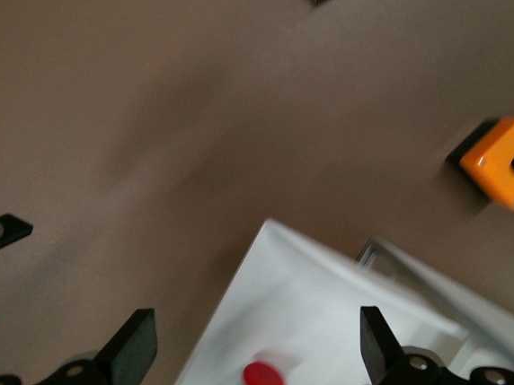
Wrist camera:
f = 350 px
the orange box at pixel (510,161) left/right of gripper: right
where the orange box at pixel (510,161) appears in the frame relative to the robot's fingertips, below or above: above
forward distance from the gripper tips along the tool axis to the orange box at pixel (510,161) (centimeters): 23.0
